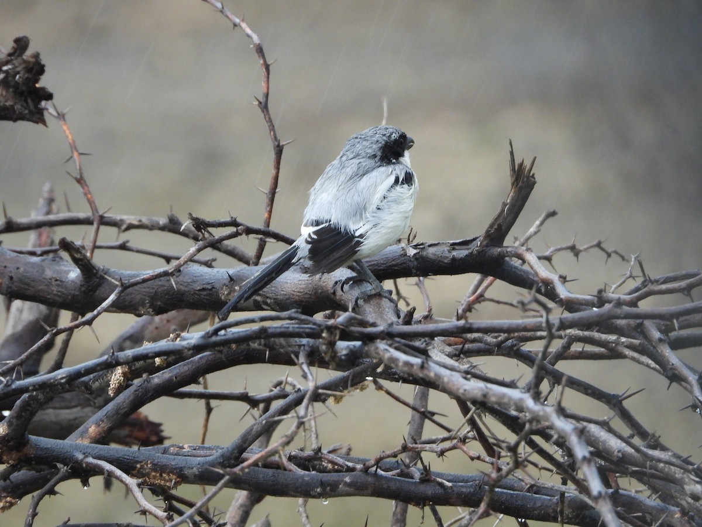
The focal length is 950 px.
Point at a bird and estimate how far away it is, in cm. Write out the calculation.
Pixel: (350, 211)
Edge pixels: (224, 319), (413, 139)
Size in the image = sqrt((413 - 224)**2 + (319 - 139)**2) = 261 px
True size ~ 18.0 cm
Distance = focal length * true size / size in the image = 950 * 18.0 / 261 = 65.5 cm
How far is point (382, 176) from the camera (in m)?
0.680
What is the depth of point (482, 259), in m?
0.573
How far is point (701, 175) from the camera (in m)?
0.777
